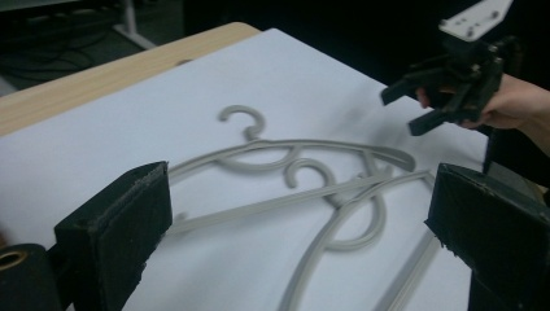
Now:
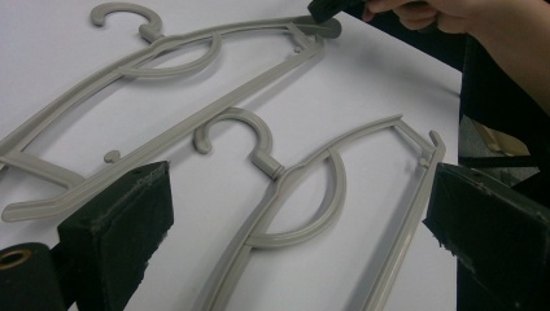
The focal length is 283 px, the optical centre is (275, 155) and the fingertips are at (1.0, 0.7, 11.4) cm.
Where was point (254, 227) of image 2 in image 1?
[326, 235]
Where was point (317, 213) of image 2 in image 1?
[366, 232]
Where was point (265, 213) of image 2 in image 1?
[333, 226]
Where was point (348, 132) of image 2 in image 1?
[389, 180]
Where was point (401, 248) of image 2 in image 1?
[424, 260]
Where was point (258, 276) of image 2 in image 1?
[326, 269]
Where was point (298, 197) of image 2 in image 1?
[353, 221]
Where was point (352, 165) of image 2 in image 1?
[391, 203]
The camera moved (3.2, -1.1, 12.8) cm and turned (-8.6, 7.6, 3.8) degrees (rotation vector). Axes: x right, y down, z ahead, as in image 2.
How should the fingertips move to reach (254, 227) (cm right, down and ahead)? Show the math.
In image 1: (326, 235)
Lens distortion: small
Without the rotation = (326, 235) rotated by (8.6, -7.6, -3.8) degrees = (291, 188)
Shift in y = 188 − 227 = -39 px
Pixels from centre = 188 − 155 = 33 px
Depth = (focal length × move down − pixels from centre × move ahead) ÷ shift = (283 × (-1.1) − 33 × 12.8) ÷ (-39) = (-311.3 − 422.4) ÷ (-39) = -733.7 ÷ (-39) = 18.8 cm
Right of the camera = (x − centre x) × depth ÷ focal length = (254 − 275) × 18.8 ÷ 283 = -1.4 cm
Down from the camera = (y − centre y) × depth ÷ focal length = (227 − 155) × 18.8 ÷ 283 = 4.8 cm
Offset = (right, down, depth) − fingertips = (-1.4, 4.8, 18.8) − (1.0, 0.7, 11.4) = (-2.4, 4.1, 7.4) cm
Between the fingers? no
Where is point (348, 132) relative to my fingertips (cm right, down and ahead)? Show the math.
In image 1: (389, 180)
Lens distortion: small
Without the rotation = (389, 180) rotated by (8.6, -7.6, -3.8) degrees = (347, 131)
Shift in x = 347 − 348 = -1 px, too small to triangulate
Depth ≈ 27.6 cm
Right of the camera = (x − centre x) × depth ÷ focal length = (348 − 275) × 27.6 ÷ 283 = 7.1 cm
Down from the camera = (y − centre y) × depth ÷ focal length = (132 − 155) × 27.6 ÷ 283 = -2.2 cm
Offset = (right, down, depth) − fingertips = (7.1, -2.2, 27.6) − (1.0, 0.7, 11.4) = (6.1, -2.9, 16.2) cm
Between the fingers? no
